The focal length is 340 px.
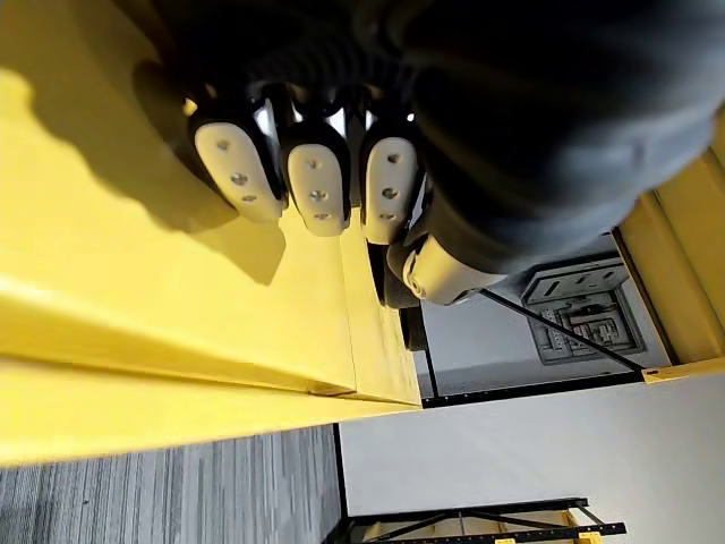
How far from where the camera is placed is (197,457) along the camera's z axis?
104.7cm

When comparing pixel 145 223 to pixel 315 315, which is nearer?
pixel 145 223

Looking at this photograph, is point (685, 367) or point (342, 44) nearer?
point (342, 44)

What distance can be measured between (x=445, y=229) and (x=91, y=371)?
3.00 inches

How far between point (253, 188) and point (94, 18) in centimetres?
5.2

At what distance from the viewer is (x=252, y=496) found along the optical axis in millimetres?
1293

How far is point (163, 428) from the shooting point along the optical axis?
0.079m

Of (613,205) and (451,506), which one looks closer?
(613,205)

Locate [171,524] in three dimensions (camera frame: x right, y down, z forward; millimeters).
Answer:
(-526, 635, 886)

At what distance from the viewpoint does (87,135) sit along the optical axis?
7.5 centimetres

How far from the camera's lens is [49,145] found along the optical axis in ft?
0.212

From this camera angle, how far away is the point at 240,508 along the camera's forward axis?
1209 mm

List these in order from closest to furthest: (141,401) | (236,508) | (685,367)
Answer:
1. (141,401)
2. (685,367)
3. (236,508)

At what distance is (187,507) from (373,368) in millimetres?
1028

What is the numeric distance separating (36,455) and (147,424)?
0.073 ft

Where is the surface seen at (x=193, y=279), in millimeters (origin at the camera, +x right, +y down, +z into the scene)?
(-49, -1, 93)

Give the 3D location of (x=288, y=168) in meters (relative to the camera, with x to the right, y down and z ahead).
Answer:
(-0.022, -0.030, 0.089)

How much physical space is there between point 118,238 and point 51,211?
0.013 m

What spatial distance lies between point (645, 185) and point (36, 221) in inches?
4.44

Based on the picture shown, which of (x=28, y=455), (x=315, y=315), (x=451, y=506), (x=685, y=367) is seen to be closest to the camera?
(x=28, y=455)

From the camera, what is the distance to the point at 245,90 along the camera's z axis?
7.8 cm

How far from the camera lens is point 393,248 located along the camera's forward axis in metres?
0.110

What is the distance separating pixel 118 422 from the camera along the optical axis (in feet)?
0.219
